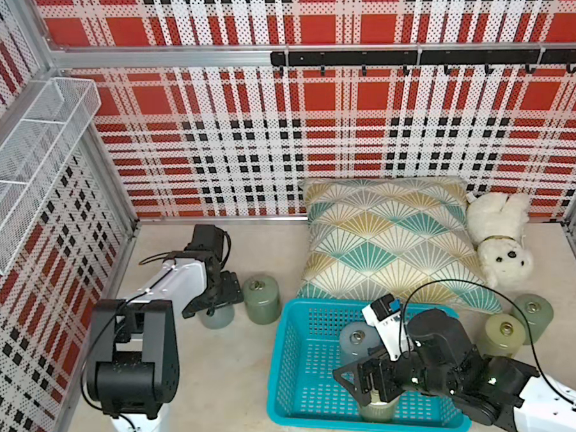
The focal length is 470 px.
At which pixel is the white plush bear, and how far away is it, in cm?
(497, 224), 110.3 cm
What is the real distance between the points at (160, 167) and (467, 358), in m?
0.899
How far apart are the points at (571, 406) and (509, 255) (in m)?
0.573
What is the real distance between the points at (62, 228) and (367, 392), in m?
0.743
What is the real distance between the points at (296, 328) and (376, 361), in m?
0.314
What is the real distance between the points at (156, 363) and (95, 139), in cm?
73.4
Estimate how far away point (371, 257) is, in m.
0.961
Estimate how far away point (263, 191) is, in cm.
124.6
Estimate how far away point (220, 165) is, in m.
1.168
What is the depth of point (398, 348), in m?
0.656
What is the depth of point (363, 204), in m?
1.043
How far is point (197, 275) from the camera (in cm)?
73.7
